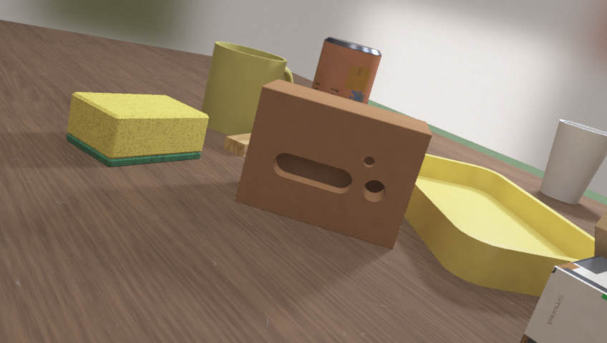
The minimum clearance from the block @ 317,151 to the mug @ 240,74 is 13.0 cm.
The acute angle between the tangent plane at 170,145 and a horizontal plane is 90 deg.
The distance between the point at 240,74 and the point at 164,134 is 14.8 cm.
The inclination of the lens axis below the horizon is 17 deg.
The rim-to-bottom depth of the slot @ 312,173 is 1.3 cm.
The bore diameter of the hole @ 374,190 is 1.6 cm.
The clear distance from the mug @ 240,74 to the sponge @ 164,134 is 8.2 cm.
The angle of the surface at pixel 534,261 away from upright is 0 deg.
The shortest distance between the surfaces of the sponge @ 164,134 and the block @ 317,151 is 5.4 cm.
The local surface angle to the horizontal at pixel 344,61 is 90 deg.
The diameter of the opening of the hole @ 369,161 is 0.7 cm.
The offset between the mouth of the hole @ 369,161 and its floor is 0.5 cm.
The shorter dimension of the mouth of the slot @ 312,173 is 1.8 cm.
